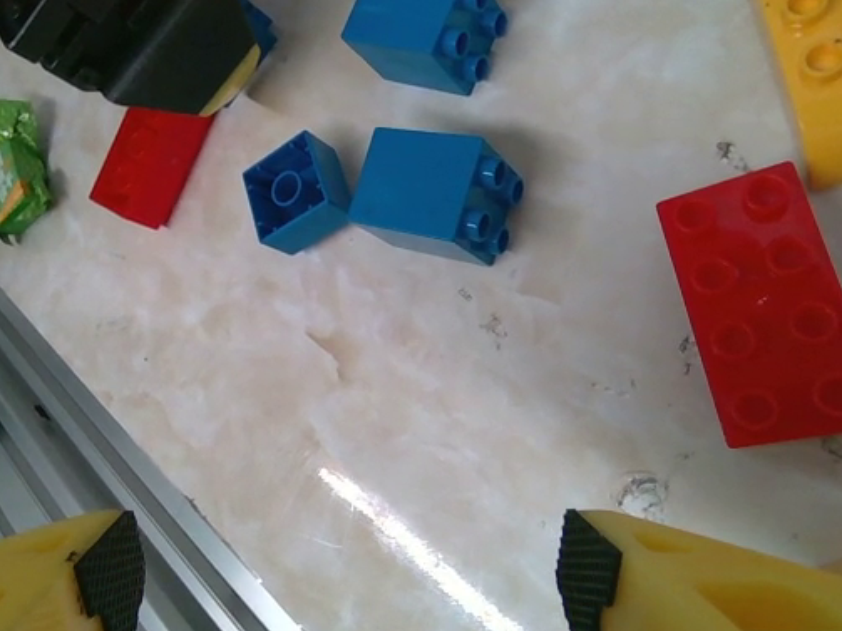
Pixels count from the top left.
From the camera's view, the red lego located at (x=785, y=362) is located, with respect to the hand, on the right.
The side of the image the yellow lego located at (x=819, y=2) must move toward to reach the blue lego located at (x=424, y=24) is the left.
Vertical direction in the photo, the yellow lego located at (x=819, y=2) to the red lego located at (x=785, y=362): down.
